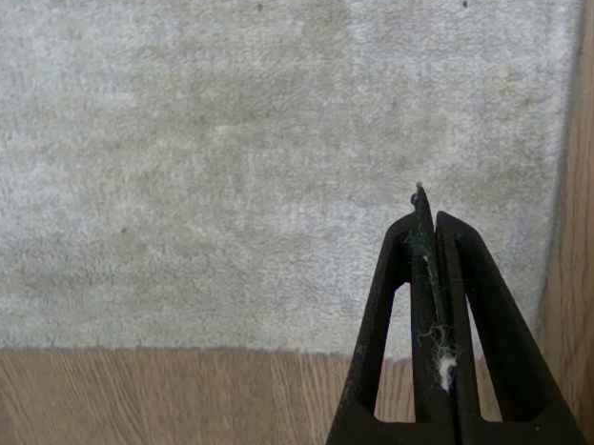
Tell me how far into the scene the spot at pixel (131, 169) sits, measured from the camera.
0.492 m

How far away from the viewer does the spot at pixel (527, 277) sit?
0.471 m

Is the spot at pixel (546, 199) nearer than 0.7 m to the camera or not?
yes

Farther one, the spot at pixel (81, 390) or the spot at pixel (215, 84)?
the spot at pixel (81, 390)

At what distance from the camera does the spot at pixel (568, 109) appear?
0.429 m

